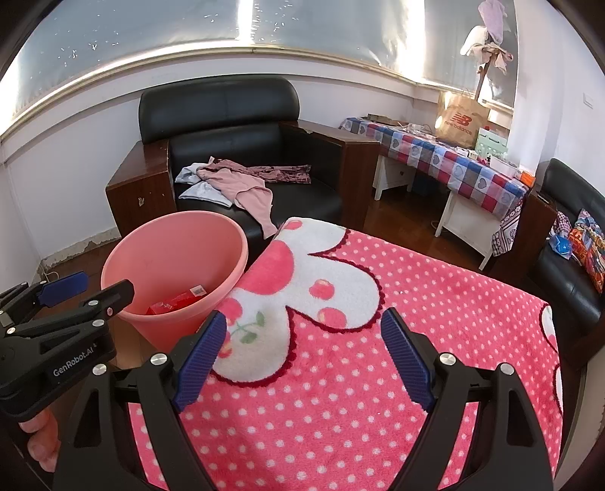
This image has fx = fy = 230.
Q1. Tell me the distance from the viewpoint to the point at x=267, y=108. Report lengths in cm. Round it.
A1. around 99 cm

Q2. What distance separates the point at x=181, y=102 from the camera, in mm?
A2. around 785 mm

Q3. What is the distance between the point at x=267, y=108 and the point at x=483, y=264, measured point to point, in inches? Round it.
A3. around 56 in

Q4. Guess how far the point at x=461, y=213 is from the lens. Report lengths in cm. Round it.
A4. around 110 cm

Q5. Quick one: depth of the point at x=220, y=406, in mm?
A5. around 167 mm

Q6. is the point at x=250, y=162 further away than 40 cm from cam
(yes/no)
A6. yes

